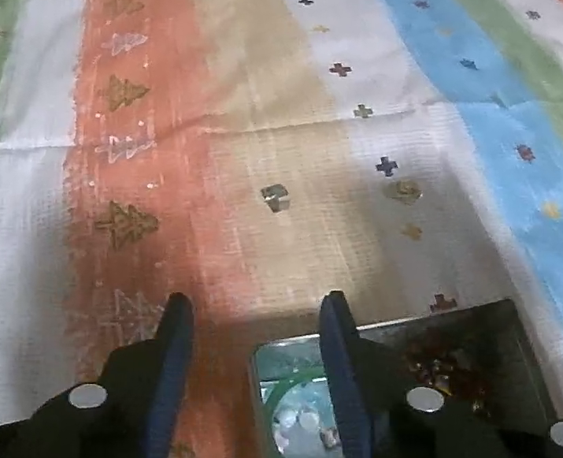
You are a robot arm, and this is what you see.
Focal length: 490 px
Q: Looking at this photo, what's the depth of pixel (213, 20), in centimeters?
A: Roughly 43.5 centimeters.
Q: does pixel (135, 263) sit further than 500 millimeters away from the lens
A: No.
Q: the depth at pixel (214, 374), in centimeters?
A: Roughly 25.6 centimeters.
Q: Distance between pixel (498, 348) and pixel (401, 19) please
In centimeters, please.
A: Roughly 37.0 centimeters.
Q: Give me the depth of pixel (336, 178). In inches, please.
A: Roughly 13.6 inches.
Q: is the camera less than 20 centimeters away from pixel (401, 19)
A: No.
